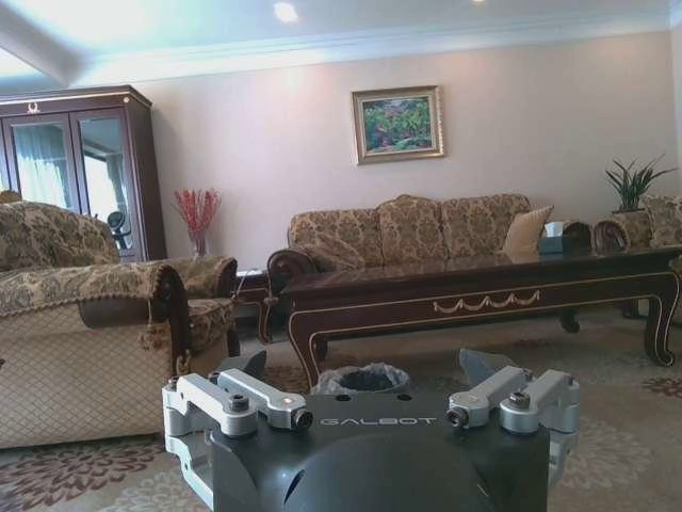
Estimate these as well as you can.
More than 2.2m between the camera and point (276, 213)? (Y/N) Y
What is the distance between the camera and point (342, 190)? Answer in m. 3.67
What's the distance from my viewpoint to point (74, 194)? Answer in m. 3.22
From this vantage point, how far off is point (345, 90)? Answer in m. 3.64
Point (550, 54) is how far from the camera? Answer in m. 3.68
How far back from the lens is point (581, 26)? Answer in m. 3.67
